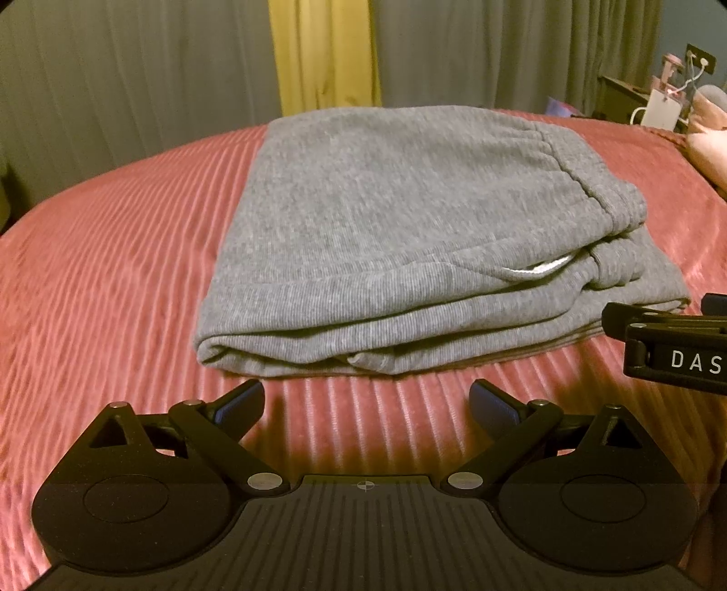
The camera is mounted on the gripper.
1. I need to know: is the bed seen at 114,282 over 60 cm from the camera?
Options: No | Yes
No
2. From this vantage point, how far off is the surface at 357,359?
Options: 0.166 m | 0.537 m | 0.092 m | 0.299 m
0.166 m
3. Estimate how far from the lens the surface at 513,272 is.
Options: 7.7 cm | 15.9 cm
15.9 cm
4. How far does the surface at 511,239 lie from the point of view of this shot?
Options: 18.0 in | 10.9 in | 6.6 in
6.6 in
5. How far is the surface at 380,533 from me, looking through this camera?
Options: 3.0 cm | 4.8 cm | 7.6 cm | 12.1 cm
4.8 cm
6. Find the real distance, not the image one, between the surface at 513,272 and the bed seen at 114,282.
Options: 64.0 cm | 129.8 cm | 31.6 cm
31.6 cm
